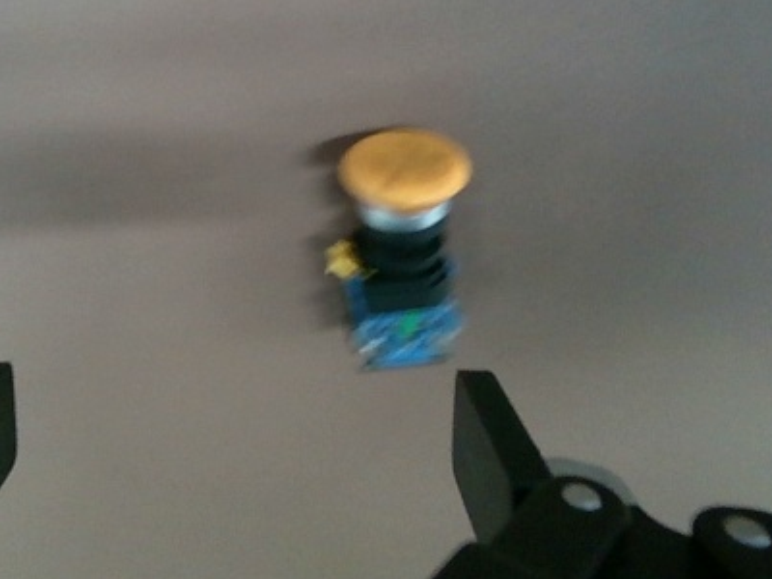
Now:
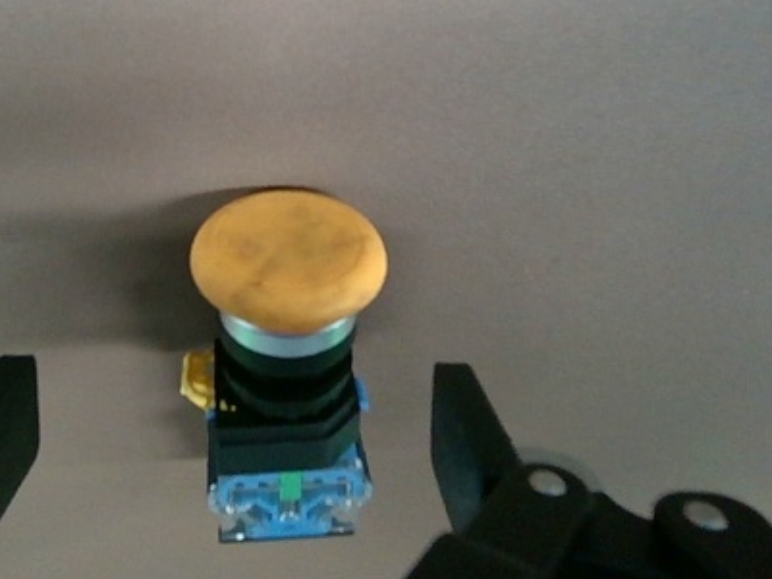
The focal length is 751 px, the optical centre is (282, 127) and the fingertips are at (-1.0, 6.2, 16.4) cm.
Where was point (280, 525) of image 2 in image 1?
[401, 356]
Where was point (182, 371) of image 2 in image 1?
[321, 262]
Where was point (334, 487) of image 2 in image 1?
[436, 323]
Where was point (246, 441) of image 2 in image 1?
[377, 293]
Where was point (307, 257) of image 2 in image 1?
[416, 167]
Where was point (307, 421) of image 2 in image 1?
[419, 276]
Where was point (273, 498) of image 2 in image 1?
[395, 336]
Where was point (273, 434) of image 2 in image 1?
[395, 288]
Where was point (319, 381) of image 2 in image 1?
[426, 248]
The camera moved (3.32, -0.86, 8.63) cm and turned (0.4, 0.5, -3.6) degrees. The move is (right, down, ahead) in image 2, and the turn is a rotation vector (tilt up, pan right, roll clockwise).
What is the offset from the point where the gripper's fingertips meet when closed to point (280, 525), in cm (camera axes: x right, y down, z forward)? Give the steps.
In image 1: (401, 356)
Lens distortion: small
Corrected for the turn = (401, 356) rotated by (-0.4, -0.5, 3.6) degrees = (380, 368)
Shift in y = 368 − 525 = -157 px
Pixels from centre = 368 − 127 = 241 px
Depth = (focal length × move down − pixels from centre × move ahead) ÷ shift = (751 × (-0.86) − 241 × 8.63) ÷ (-157) = (-645.86 − 2079.83) ÷ (-157) = -2725.69 ÷ (-157) = 17.4 cm
Right of the camera = (x − centre x) × depth ÷ focal length = (280 − 282) × 17.4 ÷ 751 = 0.0 cm
Down from the camera = (y − centre y) × depth ÷ focal length = (525 − 127) × 17.4 ÷ 751 = 9.2 cm
From the fingertips = (right, down, depth) − fingertips = (0.0, 9.2, 17.4) − (-1.0, 6.2, 16.4) = (1.0, 3.0, 1.0) cm
Would closing now pinch that exact spot? no
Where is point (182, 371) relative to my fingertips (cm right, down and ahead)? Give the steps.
In image 1: (321, 262)
Lens distortion: small
Corrected for the turn = (321, 262) rotated by (-0.4, -0.5, 3.6) degrees = (306, 269)
Shift in x = 306 − 182 = 124 px
Pixels from centre = 306 − 282 = 24 px
Depth = (focal length × move right − pixels from centre × move ahead) ÷ shift = (751 × 3.32 − 24 × 8.63) ÷ 124 = (2493.32 − 207.12) ÷ 124 = 2286.2 ÷ 124 = 18.4 cm
Right of the camera = (x − centre x) × depth ÷ focal length = (182 − 282) × 18.4 ÷ 751 = -2.5 cm
Down from the camera = (y − centre y) × depth ÷ focal length = (371 − 127) × 18.4 ÷ 751 = 6.0 cm
From the fingertips = (right, down, depth) − fingertips = (-2.5, 6.0, 18.4) − (-1.0, 6.2, 16.4) = (-1.5, -0.2, 2.0) cm
Would closing now pinch that exact spot? no
